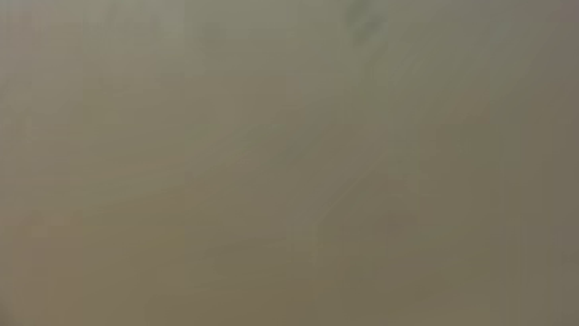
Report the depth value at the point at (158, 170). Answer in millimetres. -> 683 millimetres
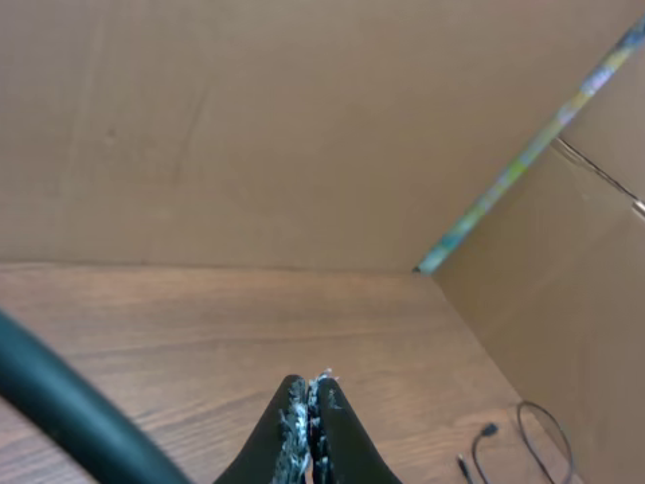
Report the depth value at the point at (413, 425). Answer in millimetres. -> 751 millimetres
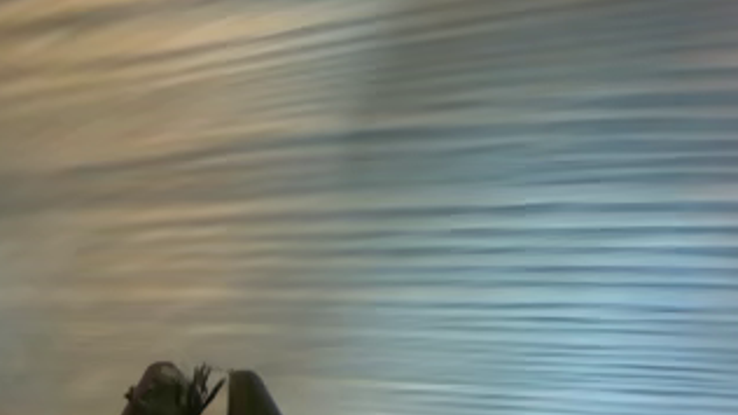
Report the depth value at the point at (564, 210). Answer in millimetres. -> 145 millimetres
